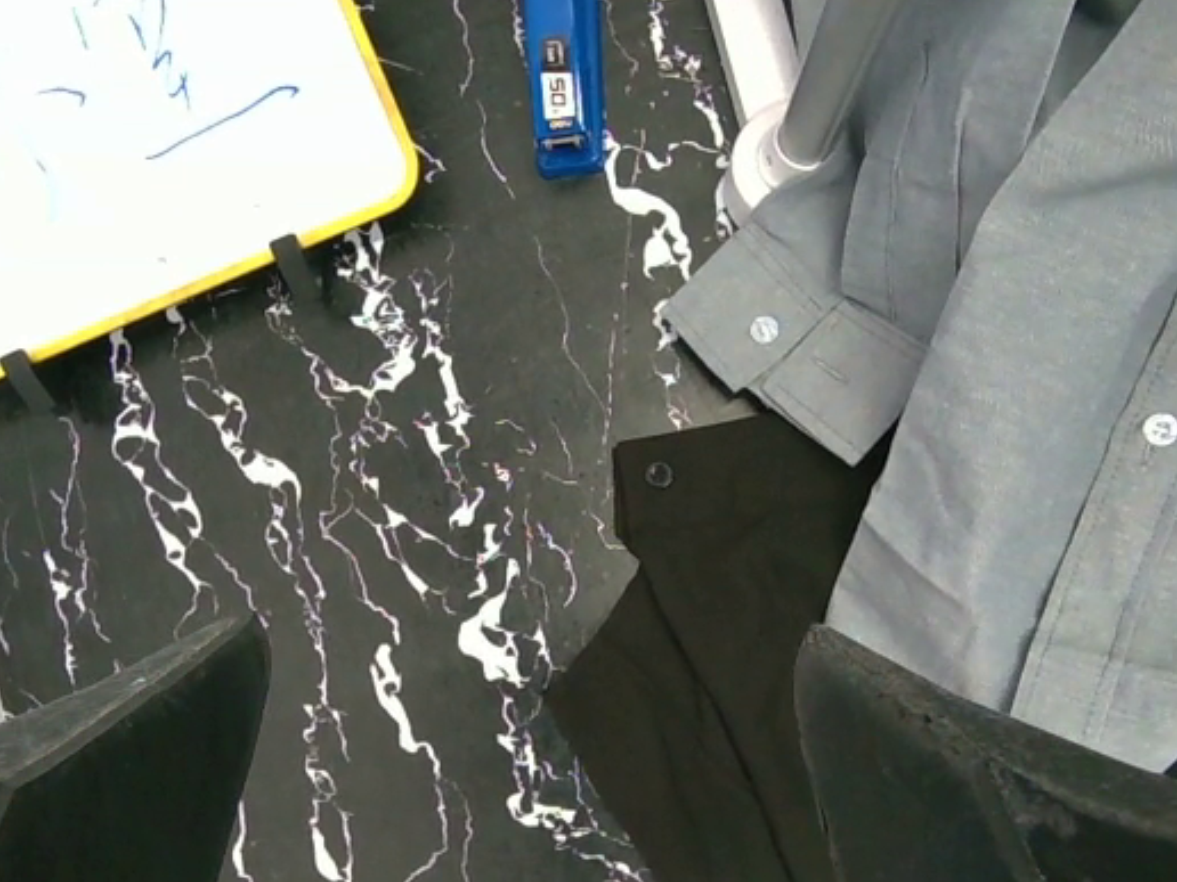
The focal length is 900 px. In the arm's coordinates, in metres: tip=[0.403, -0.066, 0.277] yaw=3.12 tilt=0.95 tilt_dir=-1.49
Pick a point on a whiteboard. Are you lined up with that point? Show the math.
Whiteboard: pixel (74, 131)
Where the gripper would land if it went straight down: (615, 608)
Error right in the image ≈ -0.236 m
Error up in the image ≈ 0.209 m
Image right, in the arm's axes = (cos(yaw), sin(yaw)) = (cos(3.12), sin(3.12)) = (-1.000, 0.022)
Image up, in the arm's axes = (-sin(yaw), cos(yaw)) = (-0.022, -1.000)
Move = error right × image right + error up × image up = -0.236 × (-1.000, 0.022) + 0.209 × (-0.022, -1.000) = (0.231, -0.214) m
Goal = tip + move = (0.403, -0.066) + (0.231, -0.214) = (0.634, -0.280) m
Length of the move = √(0.231² + (-0.214)²) = 0.315 m
Lined up (within 0.02 m)? 0.315 ≥ 0.02, so no
